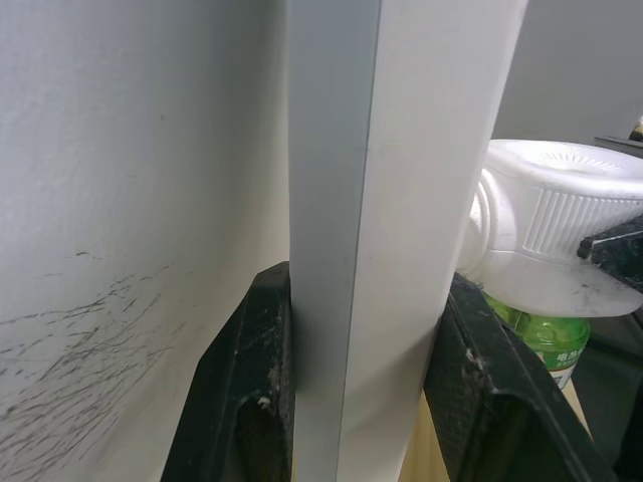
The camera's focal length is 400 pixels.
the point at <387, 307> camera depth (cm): 6.7
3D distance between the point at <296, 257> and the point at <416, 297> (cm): 2.1
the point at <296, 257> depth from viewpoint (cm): 6.7
